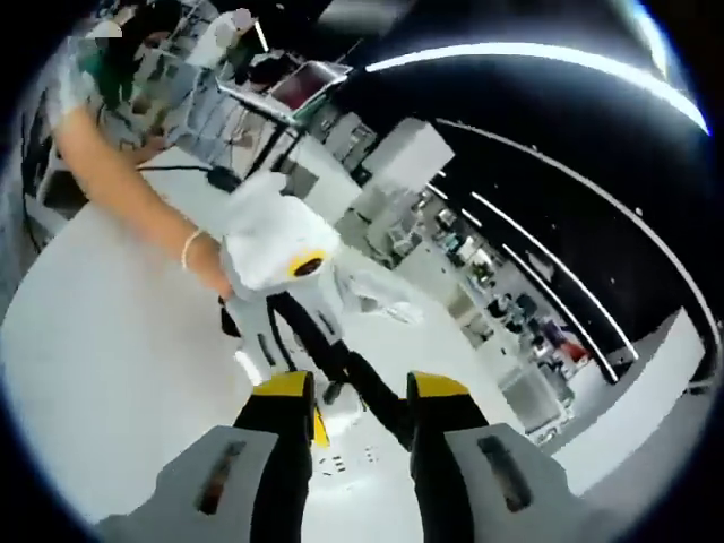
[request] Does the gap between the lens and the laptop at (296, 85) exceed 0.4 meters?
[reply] yes
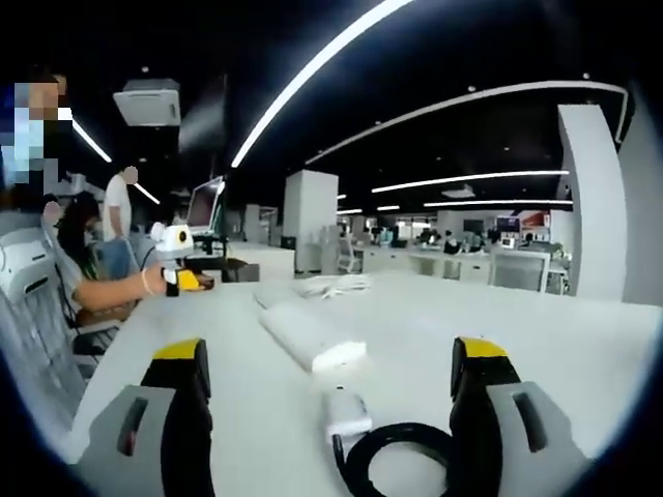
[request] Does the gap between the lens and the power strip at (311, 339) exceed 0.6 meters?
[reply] no
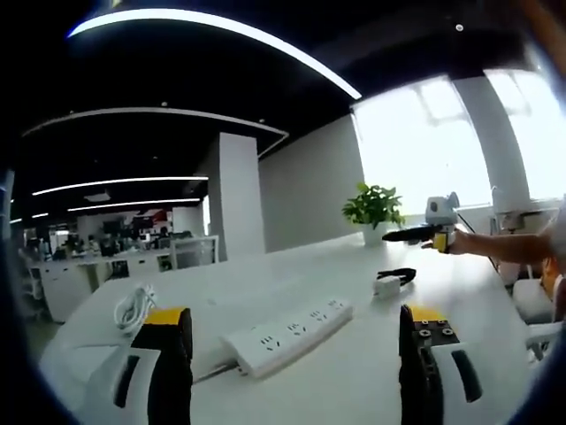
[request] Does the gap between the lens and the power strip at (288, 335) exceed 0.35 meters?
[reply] no
